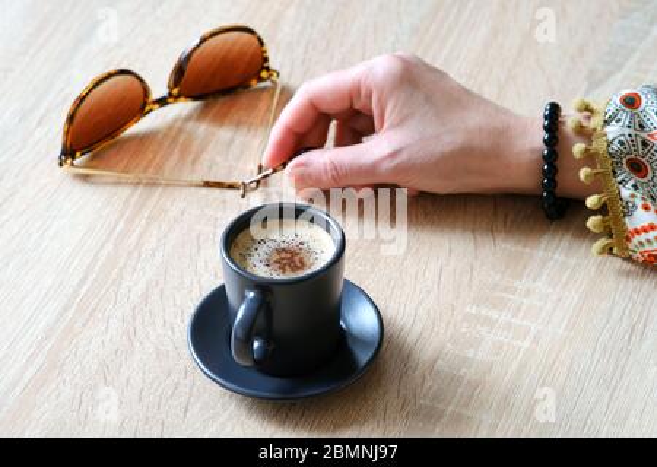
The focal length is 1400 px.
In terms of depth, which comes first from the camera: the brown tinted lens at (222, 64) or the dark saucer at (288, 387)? The dark saucer.
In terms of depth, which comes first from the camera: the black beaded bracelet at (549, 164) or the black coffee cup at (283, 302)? The black coffee cup.
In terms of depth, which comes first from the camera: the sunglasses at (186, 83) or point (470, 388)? Point (470, 388).
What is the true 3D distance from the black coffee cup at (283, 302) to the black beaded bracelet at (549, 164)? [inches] 9.1 in.
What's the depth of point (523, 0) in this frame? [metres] 1.087 m.
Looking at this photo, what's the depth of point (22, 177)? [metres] 0.903 m.
